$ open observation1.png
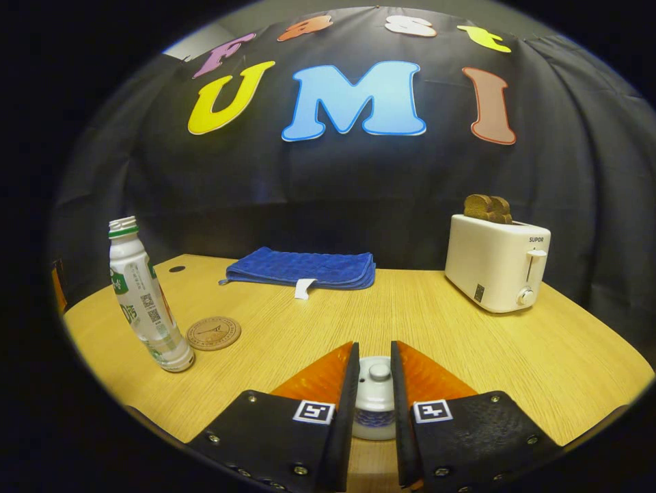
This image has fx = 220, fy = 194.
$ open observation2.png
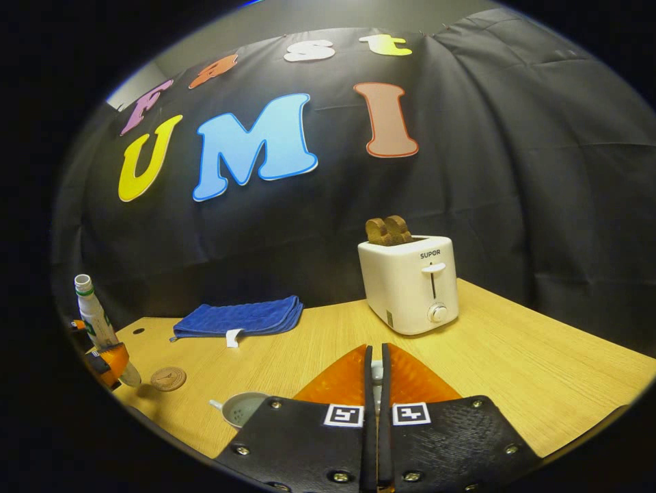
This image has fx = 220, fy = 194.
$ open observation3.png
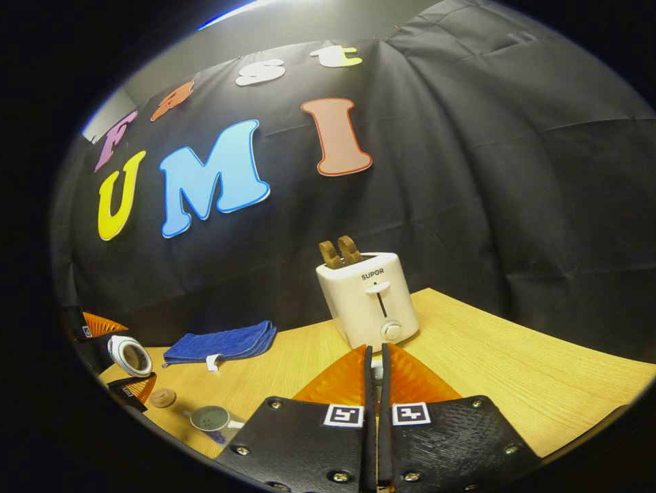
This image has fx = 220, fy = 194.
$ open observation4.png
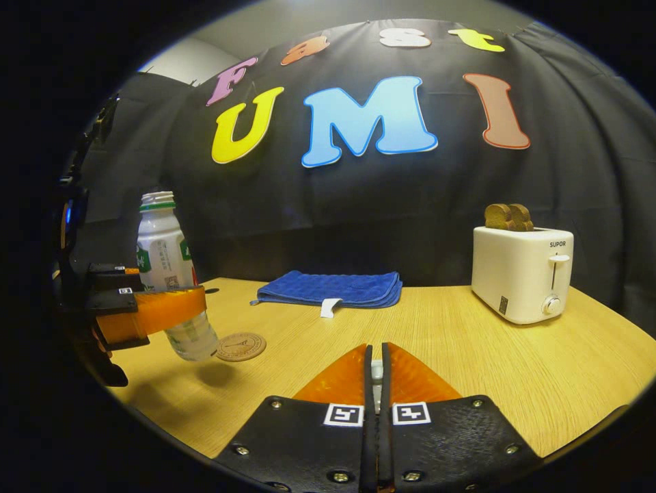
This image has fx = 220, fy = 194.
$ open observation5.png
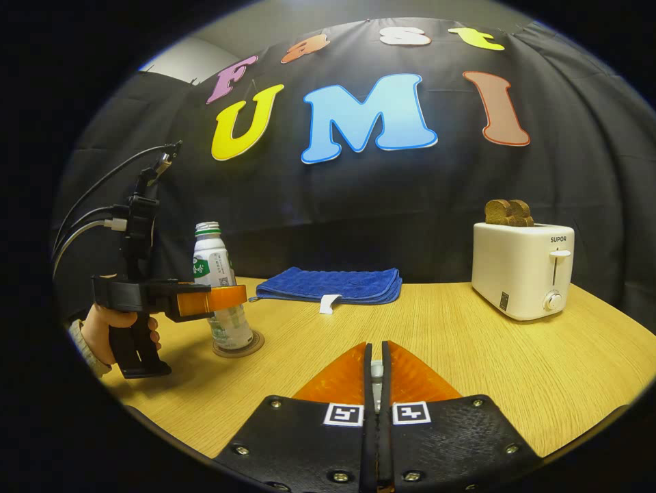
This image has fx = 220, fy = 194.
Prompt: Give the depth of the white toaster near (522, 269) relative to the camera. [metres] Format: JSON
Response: {"value_m": 0.202}

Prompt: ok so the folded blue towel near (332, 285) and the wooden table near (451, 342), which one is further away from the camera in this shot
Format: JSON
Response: {"value": "folded blue towel"}

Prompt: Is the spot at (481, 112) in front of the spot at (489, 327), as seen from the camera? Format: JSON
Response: {"value": false}

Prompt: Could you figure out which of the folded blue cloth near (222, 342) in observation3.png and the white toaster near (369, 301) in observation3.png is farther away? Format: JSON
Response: {"value": "folded blue cloth"}

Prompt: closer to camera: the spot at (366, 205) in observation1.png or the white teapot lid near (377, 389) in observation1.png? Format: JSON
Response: {"value": "white teapot lid near (377, 389) in observation1.png"}

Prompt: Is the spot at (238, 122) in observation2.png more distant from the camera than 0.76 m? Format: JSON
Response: {"value": false}

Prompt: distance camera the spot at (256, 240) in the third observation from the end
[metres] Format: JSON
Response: {"value_m": 0.523}

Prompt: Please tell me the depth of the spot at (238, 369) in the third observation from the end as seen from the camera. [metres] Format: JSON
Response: {"value_m": 0.344}

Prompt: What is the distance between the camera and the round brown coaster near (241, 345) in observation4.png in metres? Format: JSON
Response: {"value_m": 0.280}

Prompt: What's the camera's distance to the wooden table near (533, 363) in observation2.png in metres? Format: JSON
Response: {"value_m": 0.122}

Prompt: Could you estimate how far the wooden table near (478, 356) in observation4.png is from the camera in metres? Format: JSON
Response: {"value_m": 0.178}

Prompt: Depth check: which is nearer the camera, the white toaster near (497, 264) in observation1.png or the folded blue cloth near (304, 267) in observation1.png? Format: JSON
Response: {"value": "white toaster"}

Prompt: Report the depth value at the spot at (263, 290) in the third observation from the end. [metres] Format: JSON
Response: {"value_m": 0.532}

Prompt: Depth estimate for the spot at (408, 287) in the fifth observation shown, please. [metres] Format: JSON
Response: {"value_m": 0.479}

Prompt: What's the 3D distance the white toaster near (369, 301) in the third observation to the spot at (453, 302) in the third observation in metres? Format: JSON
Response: {"value_m": 0.218}

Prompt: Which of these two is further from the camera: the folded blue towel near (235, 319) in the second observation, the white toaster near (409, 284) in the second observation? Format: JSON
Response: {"value": "folded blue towel"}

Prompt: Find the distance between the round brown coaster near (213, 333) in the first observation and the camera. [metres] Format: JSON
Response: {"value_m": 0.249}

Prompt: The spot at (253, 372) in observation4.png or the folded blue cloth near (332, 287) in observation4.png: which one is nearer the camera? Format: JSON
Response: {"value": "spot at (253, 372) in observation4.png"}

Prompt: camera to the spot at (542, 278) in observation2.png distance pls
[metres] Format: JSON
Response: {"value_m": 0.309}

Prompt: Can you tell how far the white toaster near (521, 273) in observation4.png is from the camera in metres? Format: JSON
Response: {"value_m": 0.203}

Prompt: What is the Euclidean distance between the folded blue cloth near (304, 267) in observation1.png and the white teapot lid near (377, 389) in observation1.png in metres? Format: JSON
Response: {"value_m": 0.399}

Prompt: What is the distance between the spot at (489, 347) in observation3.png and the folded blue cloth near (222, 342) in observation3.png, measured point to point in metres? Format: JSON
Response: {"value_m": 0.554}

